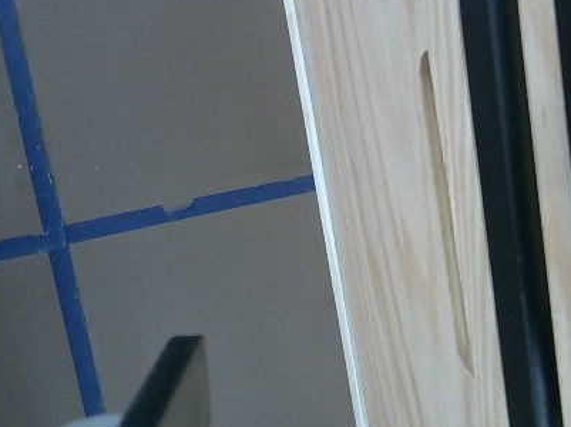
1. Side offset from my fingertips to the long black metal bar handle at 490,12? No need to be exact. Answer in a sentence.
The sideways correction needed to align the end effector with the long black metal bar handle at 490,12 is 14 mm right.
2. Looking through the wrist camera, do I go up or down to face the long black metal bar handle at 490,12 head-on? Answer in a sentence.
To face the long black metal bar handle at 490,12 head-on, the arm should shift in its camera frame up.
